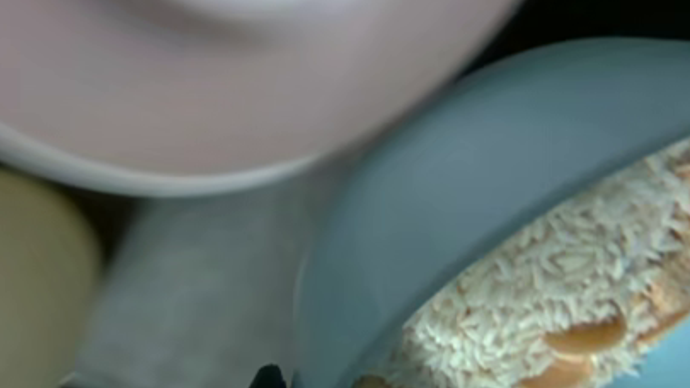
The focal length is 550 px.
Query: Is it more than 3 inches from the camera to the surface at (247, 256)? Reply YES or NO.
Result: YES
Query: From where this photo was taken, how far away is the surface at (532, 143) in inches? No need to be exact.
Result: 3
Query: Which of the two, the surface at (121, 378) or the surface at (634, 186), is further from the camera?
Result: surface at (121, 378)
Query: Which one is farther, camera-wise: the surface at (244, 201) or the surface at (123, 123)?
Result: surface at (244, 201)
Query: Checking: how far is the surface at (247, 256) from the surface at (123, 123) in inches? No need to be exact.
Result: 3
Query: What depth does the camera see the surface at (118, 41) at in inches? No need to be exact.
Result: 5
